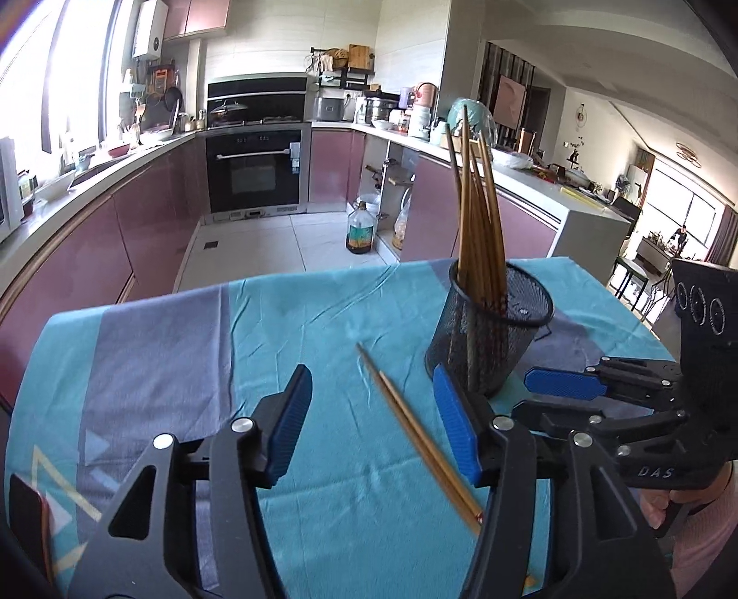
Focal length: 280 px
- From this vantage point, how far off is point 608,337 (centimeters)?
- 30.8 centimeters
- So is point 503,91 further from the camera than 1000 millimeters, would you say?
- Yes
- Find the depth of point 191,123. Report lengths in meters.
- 1.621 meters
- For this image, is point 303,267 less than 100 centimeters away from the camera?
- No
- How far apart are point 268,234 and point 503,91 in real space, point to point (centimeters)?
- 322.9 centimeters
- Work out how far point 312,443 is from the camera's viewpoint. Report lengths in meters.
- 0.178 meters
